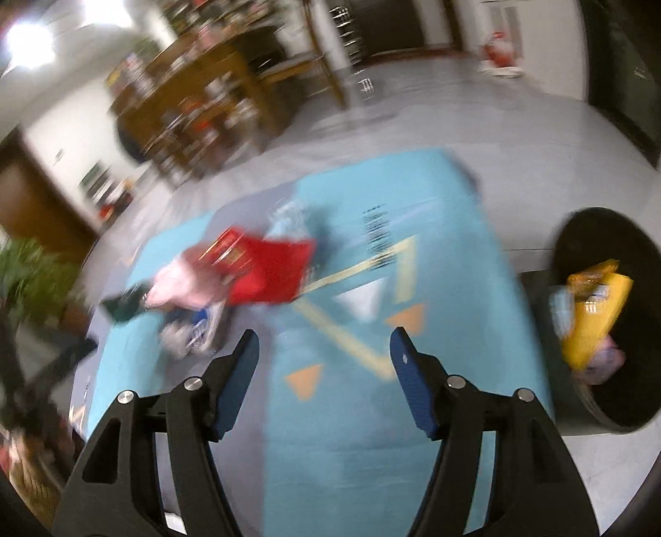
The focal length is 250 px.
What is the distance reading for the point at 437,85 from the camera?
138.1 centimetres

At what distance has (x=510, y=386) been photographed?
14.9cm

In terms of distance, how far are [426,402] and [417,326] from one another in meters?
0.147

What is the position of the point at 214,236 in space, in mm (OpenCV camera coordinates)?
(-192, -56, 399)

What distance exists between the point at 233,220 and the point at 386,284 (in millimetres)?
290

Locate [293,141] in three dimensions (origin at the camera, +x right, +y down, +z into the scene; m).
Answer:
(-0.200, -0.748, 1.349)

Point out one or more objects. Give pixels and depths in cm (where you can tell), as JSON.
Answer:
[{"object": "mat", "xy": [434, 231], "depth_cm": 26.0}, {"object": "green plant", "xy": [24, 269]}, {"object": "yellow bag", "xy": [595, 313]}, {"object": "red packet", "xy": [264, 269], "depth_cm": 23.7}]

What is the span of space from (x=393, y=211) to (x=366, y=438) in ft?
0.806

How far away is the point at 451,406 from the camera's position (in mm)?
65

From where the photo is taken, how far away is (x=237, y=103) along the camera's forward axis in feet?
3.870

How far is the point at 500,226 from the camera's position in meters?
0.595

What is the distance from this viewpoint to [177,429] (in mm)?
51

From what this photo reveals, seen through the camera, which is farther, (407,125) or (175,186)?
(175,186)

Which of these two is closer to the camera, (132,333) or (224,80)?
(132,333)

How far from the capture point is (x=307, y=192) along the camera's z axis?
0.379 meters

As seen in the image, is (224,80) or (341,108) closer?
(224,80)

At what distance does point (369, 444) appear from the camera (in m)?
0.163

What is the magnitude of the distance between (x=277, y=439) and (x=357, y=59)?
3683 mm
